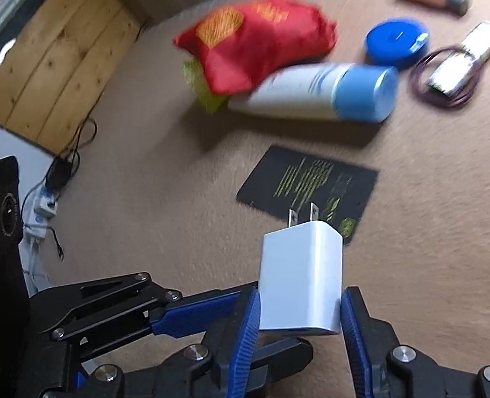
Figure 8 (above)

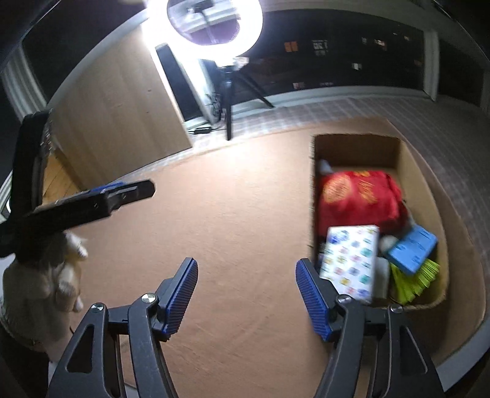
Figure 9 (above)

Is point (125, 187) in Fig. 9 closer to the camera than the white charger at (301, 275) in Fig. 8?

no

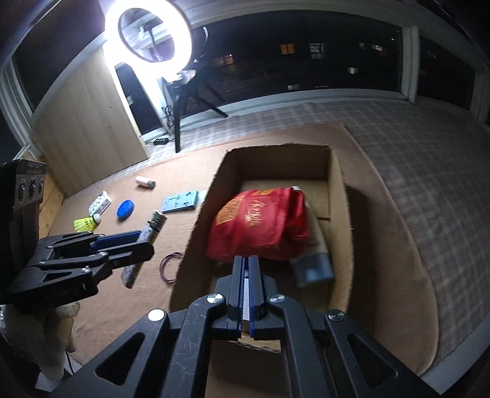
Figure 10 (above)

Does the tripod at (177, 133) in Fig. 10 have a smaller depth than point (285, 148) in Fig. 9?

no

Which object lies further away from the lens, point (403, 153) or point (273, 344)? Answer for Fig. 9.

point (403, 153)

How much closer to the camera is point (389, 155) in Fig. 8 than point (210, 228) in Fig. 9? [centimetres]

14.0 cm

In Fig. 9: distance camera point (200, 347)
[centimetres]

19.9 cm

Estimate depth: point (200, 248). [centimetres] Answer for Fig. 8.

23.8 cm

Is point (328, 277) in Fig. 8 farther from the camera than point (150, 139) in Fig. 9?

no

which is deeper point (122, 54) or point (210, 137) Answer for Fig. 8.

point (122, 54)

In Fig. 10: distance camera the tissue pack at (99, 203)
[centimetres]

39.7 cm

